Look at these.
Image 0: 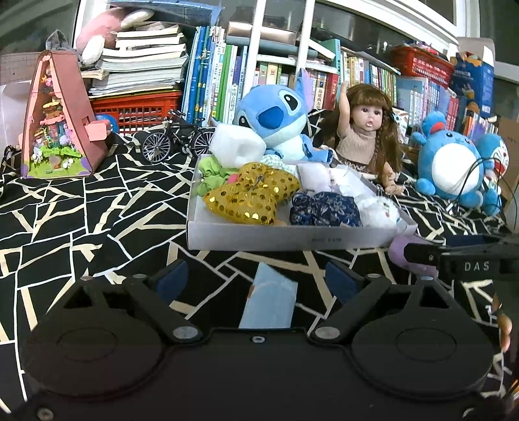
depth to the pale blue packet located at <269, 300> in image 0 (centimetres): 17.0
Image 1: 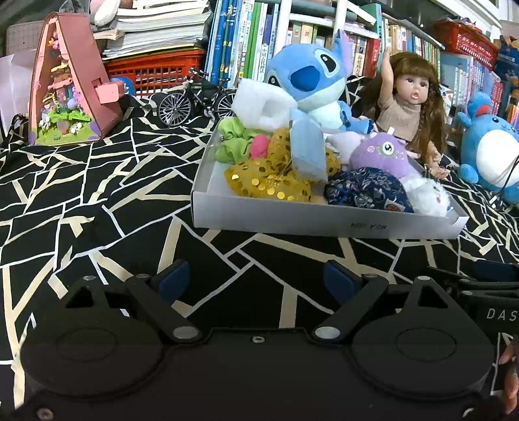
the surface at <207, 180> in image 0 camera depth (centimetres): 31.6
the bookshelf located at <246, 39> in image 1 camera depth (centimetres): 38.5
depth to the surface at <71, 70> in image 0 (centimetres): 29.4
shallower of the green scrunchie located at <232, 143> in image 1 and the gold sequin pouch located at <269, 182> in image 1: gold sequin pouch
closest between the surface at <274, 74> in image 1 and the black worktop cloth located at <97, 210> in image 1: black worktop cloth located at <97, 210> in image 1
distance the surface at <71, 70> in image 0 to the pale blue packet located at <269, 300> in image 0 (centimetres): 49.2
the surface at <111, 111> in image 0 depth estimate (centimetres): 42.7
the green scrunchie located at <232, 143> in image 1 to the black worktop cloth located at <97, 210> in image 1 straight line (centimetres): 15.7
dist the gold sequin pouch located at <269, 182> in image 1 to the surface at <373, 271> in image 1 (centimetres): 11.3
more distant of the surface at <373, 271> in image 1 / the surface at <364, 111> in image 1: surface at <364, 111> in image 1
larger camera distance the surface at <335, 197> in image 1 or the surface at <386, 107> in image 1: surface at <386, 107> in image 1
